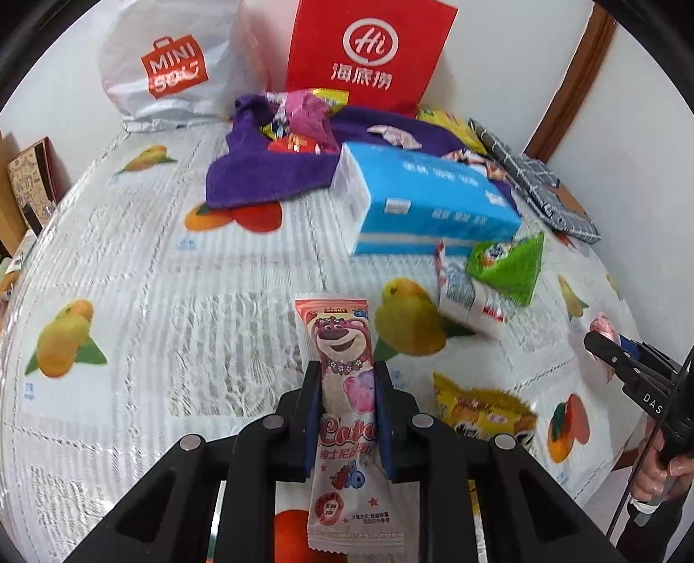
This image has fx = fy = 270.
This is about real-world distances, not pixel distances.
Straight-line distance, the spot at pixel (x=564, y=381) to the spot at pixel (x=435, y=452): 20.9 centimetres.
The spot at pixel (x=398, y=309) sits 18.3 centimetres from the camera.
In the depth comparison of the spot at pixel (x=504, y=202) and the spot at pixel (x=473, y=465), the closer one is the spot at pixel (x=473, y=465).
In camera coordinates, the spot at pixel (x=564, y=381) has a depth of 17.4 centimetres.
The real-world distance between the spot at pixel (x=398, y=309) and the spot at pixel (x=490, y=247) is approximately 9.5 centimetres.
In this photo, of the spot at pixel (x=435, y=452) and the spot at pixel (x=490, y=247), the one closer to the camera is the spot at pixel (x=435, y=452).
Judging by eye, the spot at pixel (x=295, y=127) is 26.5 centimetres from the camera.
